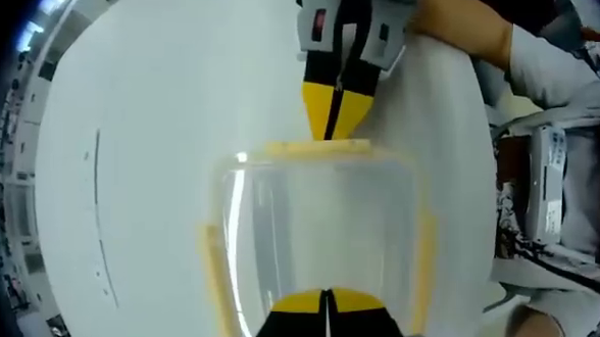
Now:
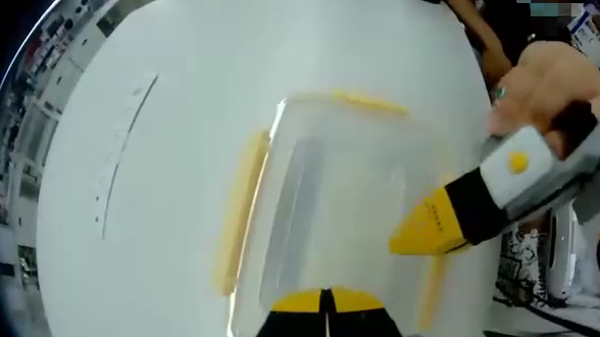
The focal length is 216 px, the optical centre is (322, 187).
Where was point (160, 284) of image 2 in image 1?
[182, 334]
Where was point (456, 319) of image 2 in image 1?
[455, 304]
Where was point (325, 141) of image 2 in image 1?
[281, 168]
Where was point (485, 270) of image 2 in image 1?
[479, 254]
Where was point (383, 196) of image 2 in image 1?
[359, 214]
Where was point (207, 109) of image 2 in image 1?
[154, 161]
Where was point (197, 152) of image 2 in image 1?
[161, 212]
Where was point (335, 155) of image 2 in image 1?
[297, 182]
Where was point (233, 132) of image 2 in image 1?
[186, 182]
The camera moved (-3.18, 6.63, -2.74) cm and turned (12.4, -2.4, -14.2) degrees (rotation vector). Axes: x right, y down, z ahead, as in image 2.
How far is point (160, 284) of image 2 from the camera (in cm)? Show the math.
Match in image 1: (182, 334)
Lens distortion: too large to triangulate
Estimated depth ≈ 18.4 cm
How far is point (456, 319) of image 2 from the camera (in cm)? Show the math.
Match in image 1: (455, 304)
Lens distortion: too large to triangulate
Estimated depth ≈ 18.3 cm
